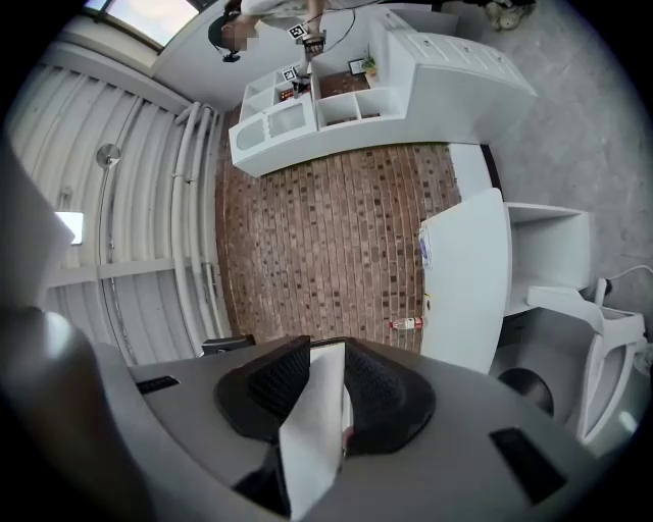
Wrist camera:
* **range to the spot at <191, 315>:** 100.5 centimetres
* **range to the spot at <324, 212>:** 106.7 centimetres
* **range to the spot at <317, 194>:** 106.8 centimetres
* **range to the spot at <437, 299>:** 65.2 centimetres
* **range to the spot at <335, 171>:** 102.2 centimetres
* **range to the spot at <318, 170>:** 105.0 centimetres
